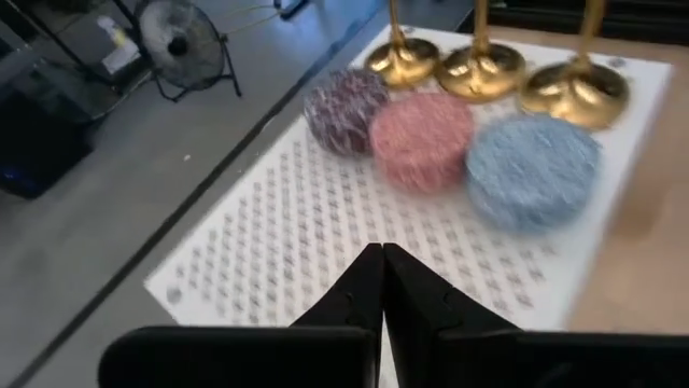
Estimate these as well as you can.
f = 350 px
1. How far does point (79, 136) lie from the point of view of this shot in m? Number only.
2.15
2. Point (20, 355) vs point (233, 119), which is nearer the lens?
point (20, 355)
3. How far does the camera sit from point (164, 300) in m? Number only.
0.23
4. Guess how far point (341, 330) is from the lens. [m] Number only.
0.04
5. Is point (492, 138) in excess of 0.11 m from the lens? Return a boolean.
true
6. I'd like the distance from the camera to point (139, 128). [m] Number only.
2.11
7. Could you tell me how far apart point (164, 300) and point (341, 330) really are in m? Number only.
0.23
